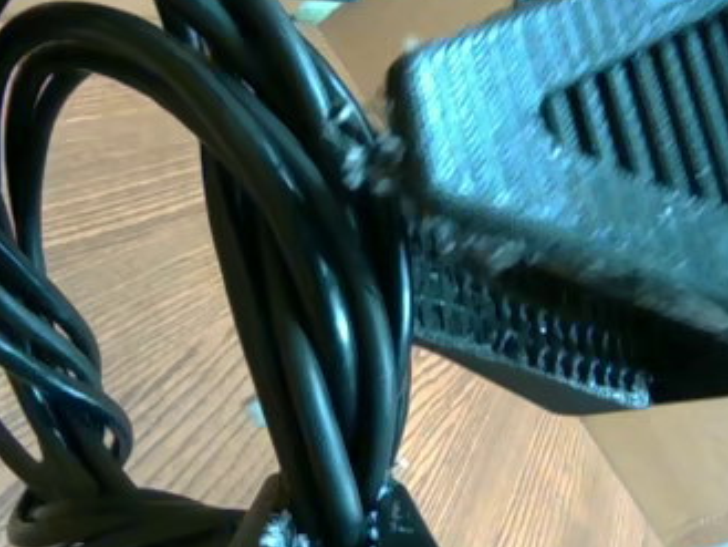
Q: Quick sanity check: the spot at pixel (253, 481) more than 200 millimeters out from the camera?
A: yep
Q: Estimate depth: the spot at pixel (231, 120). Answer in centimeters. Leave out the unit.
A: 8.3
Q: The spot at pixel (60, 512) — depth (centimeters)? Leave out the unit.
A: 13.1
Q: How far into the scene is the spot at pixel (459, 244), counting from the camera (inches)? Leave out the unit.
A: 2.8
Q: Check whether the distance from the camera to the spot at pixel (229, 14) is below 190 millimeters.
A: yep
